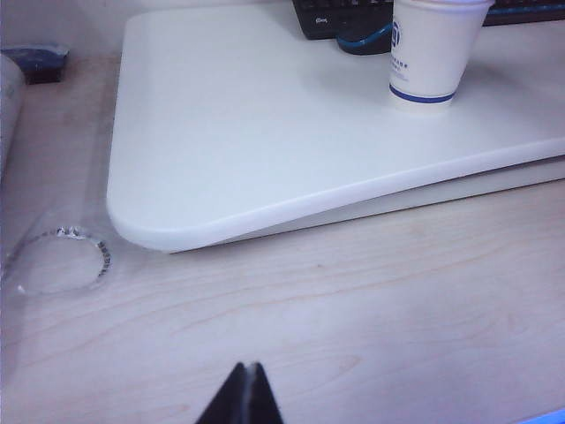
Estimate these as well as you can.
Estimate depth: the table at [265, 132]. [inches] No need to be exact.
12 in.

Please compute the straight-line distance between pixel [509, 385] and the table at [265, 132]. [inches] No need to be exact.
9 in.

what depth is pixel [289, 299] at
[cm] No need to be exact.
26 cm.

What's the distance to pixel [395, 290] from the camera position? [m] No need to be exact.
0.27 m.

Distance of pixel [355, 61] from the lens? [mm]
427 mm.

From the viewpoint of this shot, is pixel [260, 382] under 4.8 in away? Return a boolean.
True

